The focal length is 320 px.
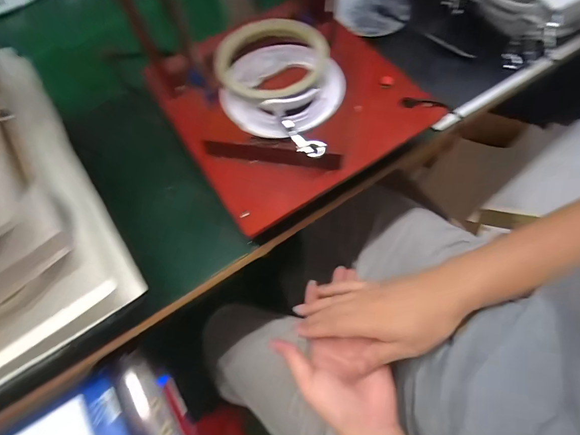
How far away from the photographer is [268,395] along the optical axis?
515 millimetres

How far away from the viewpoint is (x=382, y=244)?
541 mm

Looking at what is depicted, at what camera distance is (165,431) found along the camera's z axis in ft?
1.226

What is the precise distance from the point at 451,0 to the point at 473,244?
39.2 centimetres

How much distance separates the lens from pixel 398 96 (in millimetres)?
406

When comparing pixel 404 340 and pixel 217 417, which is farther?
pixel 217 417

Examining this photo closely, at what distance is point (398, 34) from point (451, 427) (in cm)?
52.9

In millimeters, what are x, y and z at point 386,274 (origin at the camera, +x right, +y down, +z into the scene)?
(160, 94, 530)

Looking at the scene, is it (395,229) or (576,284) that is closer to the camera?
(576,284)

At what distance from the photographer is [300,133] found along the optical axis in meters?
0.343

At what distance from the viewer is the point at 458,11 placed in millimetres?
506

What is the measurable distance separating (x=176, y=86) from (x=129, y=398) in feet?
1.258

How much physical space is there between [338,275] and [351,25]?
0.408m

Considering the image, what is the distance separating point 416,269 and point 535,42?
1.189ft

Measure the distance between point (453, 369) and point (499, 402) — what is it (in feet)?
0.161

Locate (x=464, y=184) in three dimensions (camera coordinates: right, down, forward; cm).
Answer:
(57.8, -10.8, 105.9)

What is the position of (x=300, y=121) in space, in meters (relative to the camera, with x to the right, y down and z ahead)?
(0.012, -0.103, 0.345)

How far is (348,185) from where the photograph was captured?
378 millimetres

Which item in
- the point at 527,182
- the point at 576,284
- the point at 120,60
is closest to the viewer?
the point at 576,284

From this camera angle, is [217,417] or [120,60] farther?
[217,417]

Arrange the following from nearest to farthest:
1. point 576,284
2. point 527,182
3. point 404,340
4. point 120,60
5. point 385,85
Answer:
point 576,284 < point 404,340 < point 385,85 < point 120,60 < point 527,182

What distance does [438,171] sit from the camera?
1.038 metres

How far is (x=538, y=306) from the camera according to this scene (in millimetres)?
296
